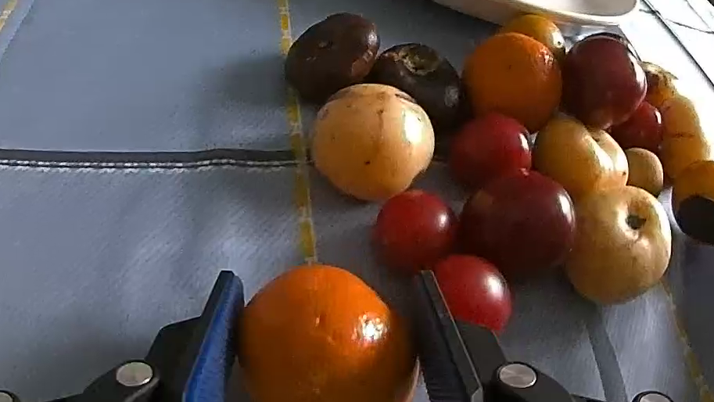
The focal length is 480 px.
To be at the small red fruit @ x=492, y=146, must the mandarin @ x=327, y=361 go farther from the camera or closer to it?
=> farther
The camera is staying still. Which way should the small red fruit @ x=492, y=146 move so it's centred from side to side in the photo?
=> left
From what you can see, is the small red tomato @ x=414, y=231 narrow enough to fit between fingers opened to 5.9 cm?
=> yes
Is the mandarin farther from or closer to the camera than the small red tomato @ x=414, y=231? State which.
=> closer
Horizontal direction for moving the small red fruit @ x=492, y=146 to the mandarin? (left/right)
=> left
Judging by the image, which way, down or up, should the small red fruit @ x=492, y=146 go to reach the mandarin?
=> down
The direction from the small red fruit @ x=492, y=146 to the small red tomato @ x=414, y=231 in the image: down or up?
=> down
